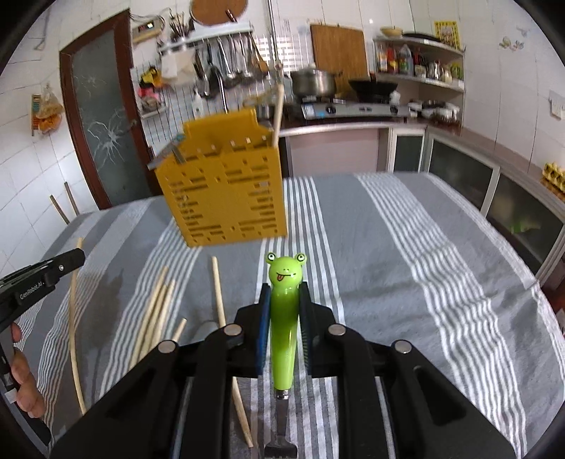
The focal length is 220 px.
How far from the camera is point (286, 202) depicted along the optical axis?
1.208 feet

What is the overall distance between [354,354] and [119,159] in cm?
174.9

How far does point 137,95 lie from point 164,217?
4.196ft

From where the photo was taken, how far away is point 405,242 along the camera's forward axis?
25.9cm

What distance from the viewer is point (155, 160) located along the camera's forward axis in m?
0.81

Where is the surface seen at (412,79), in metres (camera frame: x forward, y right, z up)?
(1.093, 0.955, 1.124)

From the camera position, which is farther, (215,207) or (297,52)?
(297,52)

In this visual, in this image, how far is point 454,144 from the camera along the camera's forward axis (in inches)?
33.90

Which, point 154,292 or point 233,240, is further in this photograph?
point 233,240

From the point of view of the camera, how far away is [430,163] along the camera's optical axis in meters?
1.11

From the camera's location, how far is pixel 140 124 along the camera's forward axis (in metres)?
1.09

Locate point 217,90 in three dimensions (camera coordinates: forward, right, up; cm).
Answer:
(104.5, -38.7, 83.1)

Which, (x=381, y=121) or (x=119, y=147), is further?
(x=119, y=147)

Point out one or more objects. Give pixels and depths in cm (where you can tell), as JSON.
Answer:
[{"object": "steel pot", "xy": [313, 82], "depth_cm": 92.1}, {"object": "cracked glass door", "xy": [102, 123]}, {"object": "metal tines", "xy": [281, 448]}]

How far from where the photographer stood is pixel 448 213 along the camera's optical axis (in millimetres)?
289

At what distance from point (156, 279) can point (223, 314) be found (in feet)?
0.41

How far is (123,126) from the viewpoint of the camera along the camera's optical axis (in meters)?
1.06

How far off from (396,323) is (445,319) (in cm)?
5.8
